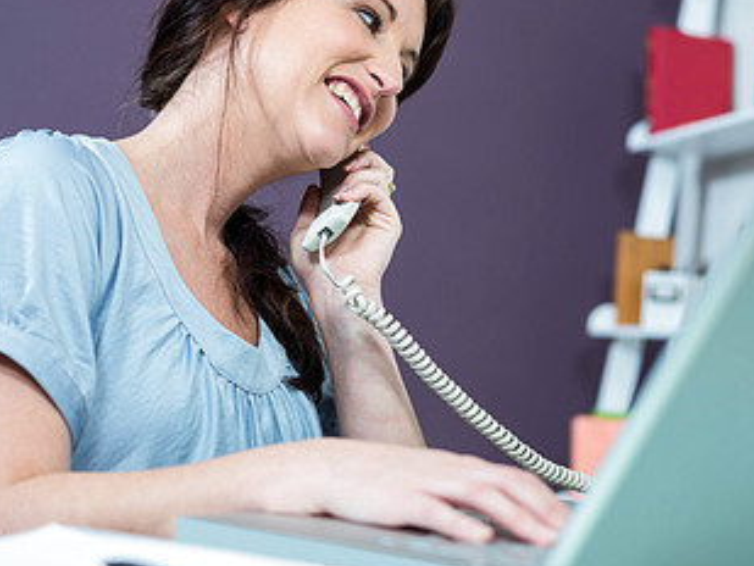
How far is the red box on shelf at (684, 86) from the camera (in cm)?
294.5
